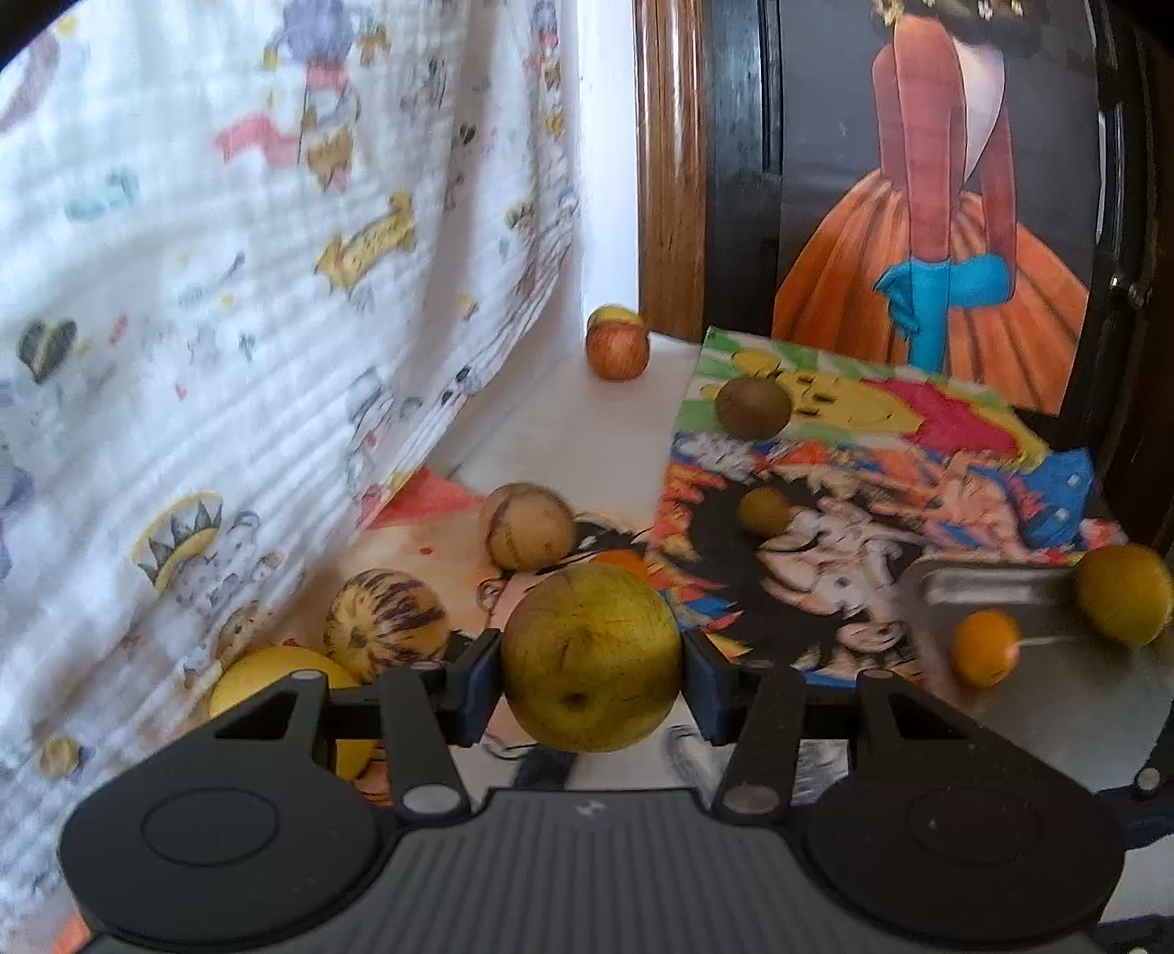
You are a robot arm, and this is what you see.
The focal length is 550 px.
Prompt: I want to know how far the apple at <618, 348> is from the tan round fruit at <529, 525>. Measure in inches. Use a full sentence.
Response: The direct distance between the apple at <618, 348> and the tan round fruit at <529, 525> works out to 11.2 in.

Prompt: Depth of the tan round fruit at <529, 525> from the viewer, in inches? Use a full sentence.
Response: From where the picture was taken, the tan round fruit at <529, 525> is about 10.4 in away.

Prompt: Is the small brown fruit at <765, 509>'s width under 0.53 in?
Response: No

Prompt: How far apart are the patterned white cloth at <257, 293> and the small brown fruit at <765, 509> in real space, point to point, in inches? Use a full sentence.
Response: The patterned white cloth at <257, 293> and the small brown fruit at <765, 509> sit about 10.3 in from each other.

